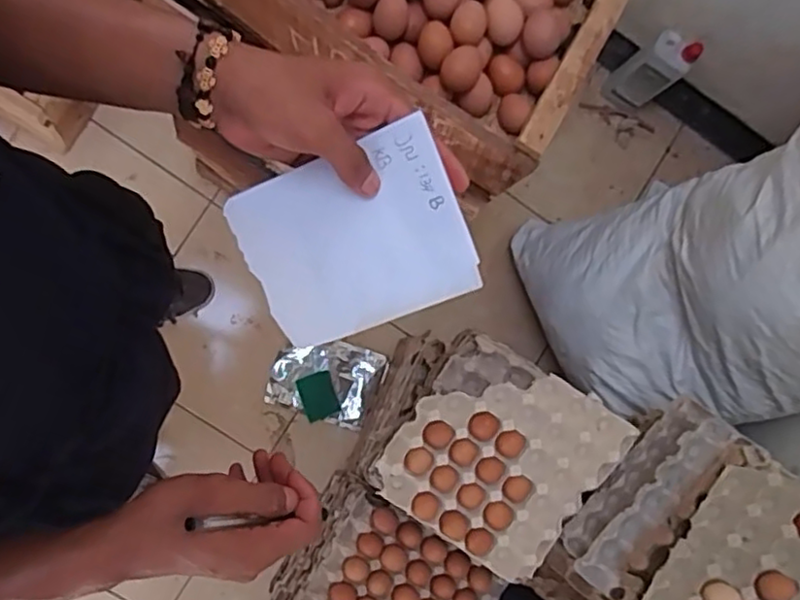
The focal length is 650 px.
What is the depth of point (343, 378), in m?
1.438
